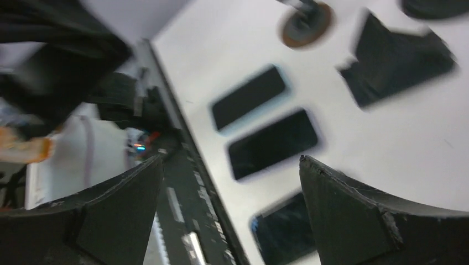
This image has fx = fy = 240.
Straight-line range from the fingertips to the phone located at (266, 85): 11.1 inches.
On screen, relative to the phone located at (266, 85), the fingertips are lower.
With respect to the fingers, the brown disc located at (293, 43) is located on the right.
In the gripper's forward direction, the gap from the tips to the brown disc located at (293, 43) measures 11.8 inches.
